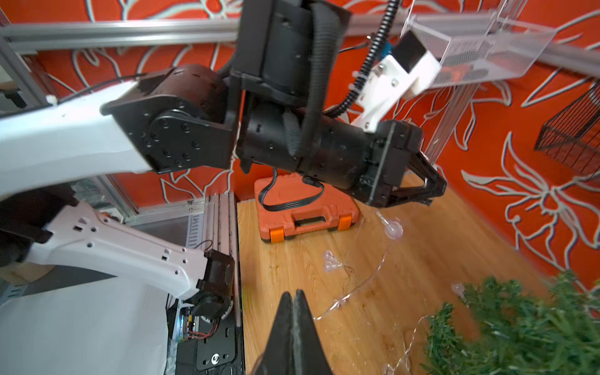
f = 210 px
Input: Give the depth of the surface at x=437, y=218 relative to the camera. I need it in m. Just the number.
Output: 0.625
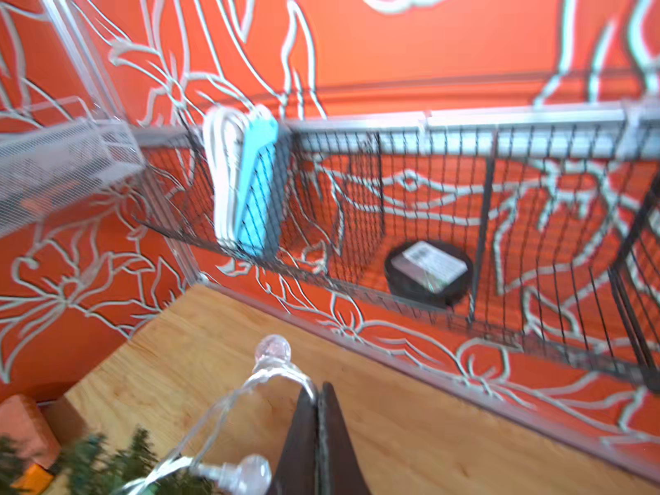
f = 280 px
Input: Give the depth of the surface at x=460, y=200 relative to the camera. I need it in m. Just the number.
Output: 0.330
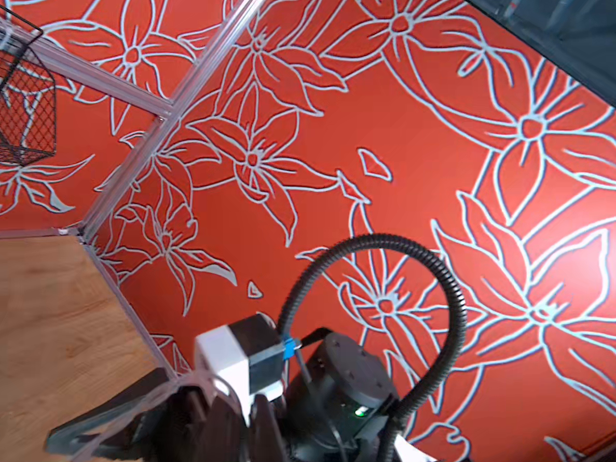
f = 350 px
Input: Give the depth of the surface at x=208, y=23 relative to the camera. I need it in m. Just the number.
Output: 0.724
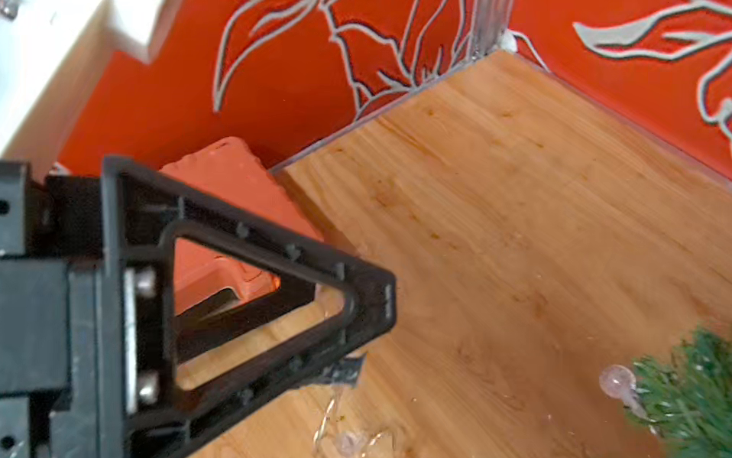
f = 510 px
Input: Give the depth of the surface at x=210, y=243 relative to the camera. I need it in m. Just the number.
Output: 0.121
